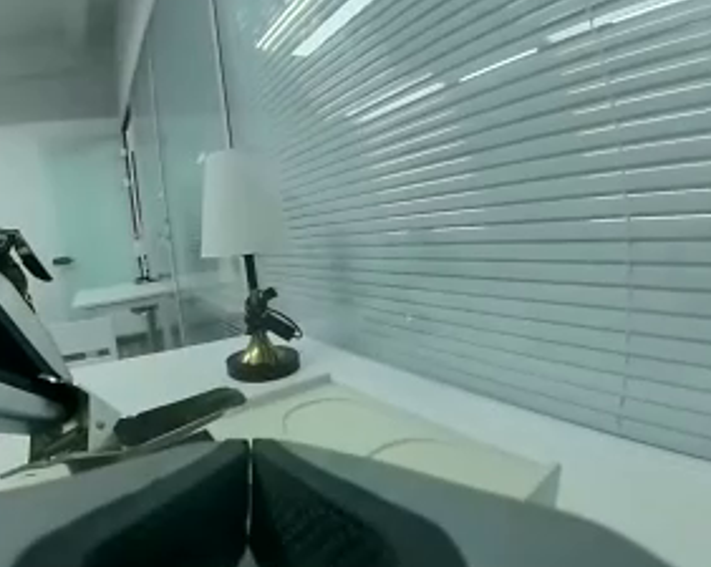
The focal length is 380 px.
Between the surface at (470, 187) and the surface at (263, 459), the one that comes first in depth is the surface at (263, 459).
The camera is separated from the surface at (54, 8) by 237.8cm.
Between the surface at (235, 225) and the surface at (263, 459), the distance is 52.2cm.
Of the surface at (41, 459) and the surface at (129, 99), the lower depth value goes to the surface at (41, 459).
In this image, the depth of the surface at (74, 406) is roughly 15.6cm.
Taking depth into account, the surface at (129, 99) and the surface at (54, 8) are 140.8cm apart.
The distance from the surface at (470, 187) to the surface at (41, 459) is 51.8cm.
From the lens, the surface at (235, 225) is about 57.4cm away.
